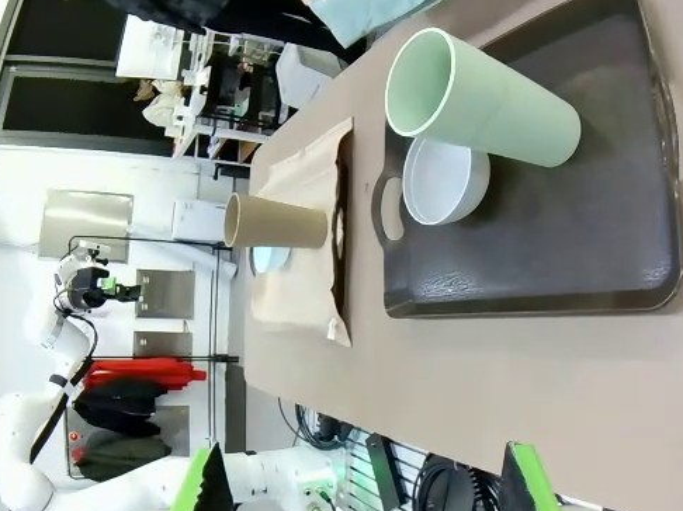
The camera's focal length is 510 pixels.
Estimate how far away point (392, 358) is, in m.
0.67
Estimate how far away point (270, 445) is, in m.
3.62
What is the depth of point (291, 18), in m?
2.28
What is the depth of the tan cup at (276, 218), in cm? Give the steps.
Real size ≈ 7.0 cm
Edges: (276, 202), (276, 246)
Apparent size = 246 - 202 = 44 px
Depth = focal length · real size / apparent size = 510 · 7.0 / 44 = 81.1 cm
